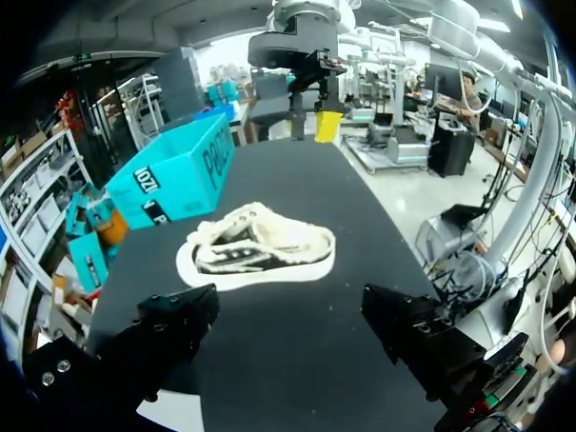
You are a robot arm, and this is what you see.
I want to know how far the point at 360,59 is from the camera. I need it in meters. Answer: The point at 360,59 sits about 1.373 meters away.
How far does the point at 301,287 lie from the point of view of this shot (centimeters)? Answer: I'd say 28.6 centimeters.
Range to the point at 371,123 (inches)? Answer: Roughly 84.8 inches from the viewpoint.
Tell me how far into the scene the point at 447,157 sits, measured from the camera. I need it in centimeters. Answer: About 151.2 centimeters.
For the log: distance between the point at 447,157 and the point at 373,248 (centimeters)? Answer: About 201.6 centimeters apart.
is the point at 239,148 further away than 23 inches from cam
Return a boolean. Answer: True
